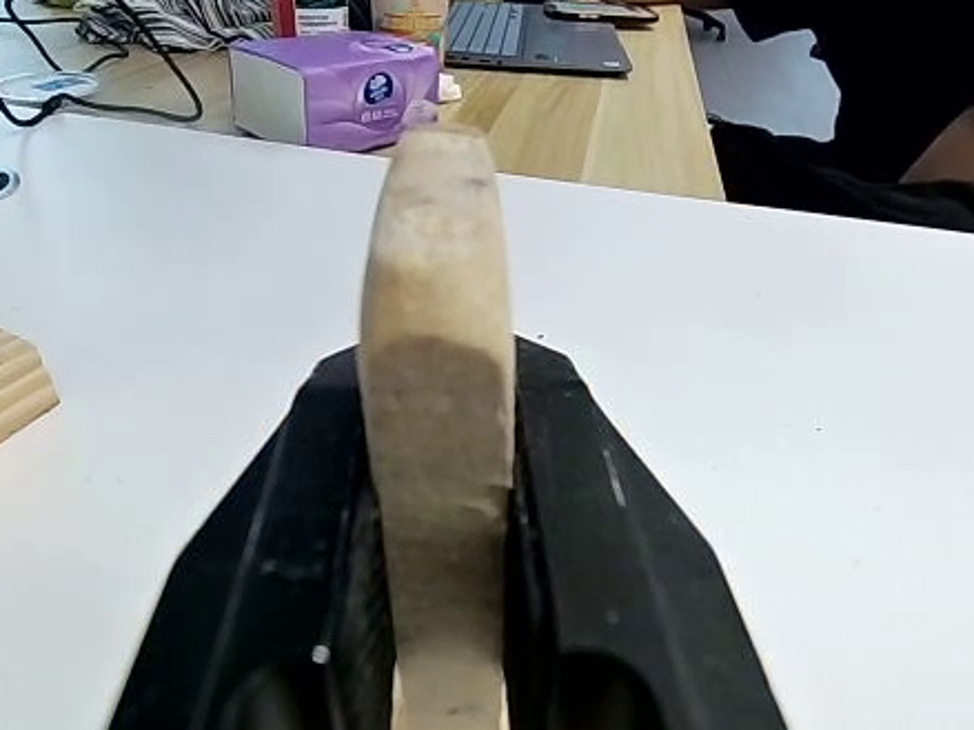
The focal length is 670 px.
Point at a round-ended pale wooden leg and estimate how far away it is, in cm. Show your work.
Pixel: (435, 322)
Endpoints: (378, 487), (509, 486)
Apparent span = sqrt((509 - 378)^2 + (487 - 486)^2) = 131 px
True span: about 1.2 cm
Distance from the camera = focal length * true span / apparent span = 670 * 1.2 / 131 = 6.1 cm
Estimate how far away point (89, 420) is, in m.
0.215
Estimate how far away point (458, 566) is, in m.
0.066
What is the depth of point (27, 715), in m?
0.143
